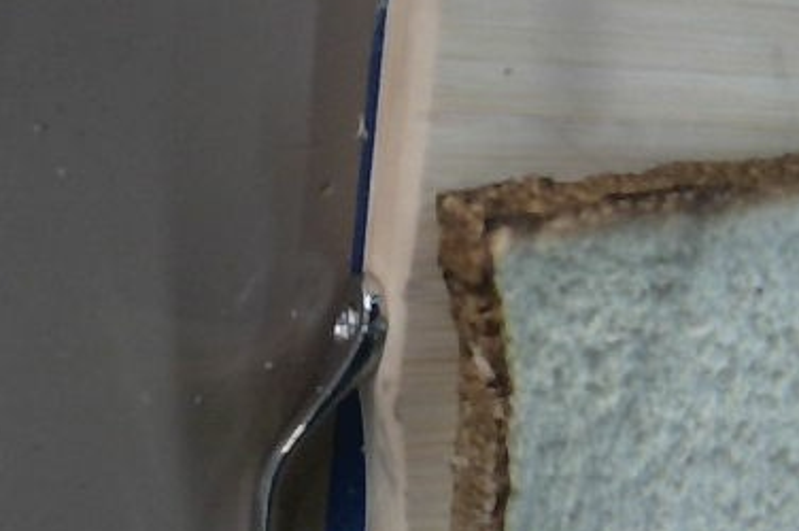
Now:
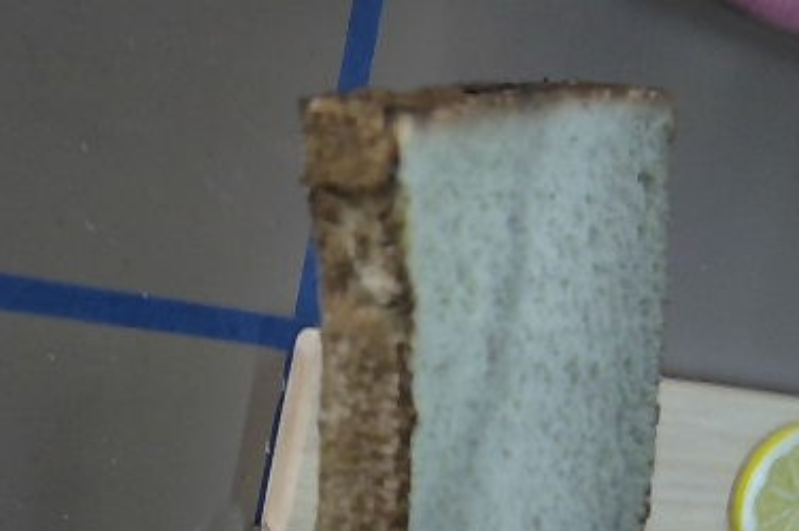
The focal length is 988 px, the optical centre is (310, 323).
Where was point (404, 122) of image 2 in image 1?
moved
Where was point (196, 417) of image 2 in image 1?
[214, 75]
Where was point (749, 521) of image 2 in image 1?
out of view
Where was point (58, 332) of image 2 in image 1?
out of view
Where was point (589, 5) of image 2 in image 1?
out of view
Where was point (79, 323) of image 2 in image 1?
out of view
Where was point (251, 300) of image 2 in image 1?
out of view
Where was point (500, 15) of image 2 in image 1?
out of view
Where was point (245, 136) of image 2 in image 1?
out of view
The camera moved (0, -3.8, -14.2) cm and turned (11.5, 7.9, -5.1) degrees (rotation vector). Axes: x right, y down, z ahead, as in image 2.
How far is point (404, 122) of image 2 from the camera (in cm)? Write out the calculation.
Same point in image 1: it moved, so can't triangulate
Estimated depth ≈ 13.4 cm
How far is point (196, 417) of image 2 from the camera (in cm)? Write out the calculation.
Same point in image 1: (214, 75)
Lens distortion: small
With the camera's turn undone = (214, 75) rotated by (-11.5, -7.9, 5.1) degrees = (92, 262)
Shift in y = 262 - 417 = -155 px
Pixels from centre = 262 - 323 = -61 px
Depth = (focal length * move down - pixels from centre * move ahead) / shift = (988 * (-3.8) - (-61) * (-14.2)) / (-155) = (-3754.4 - 866.2) / (-155) = -4620.6 / (-155) = 29.8 cm
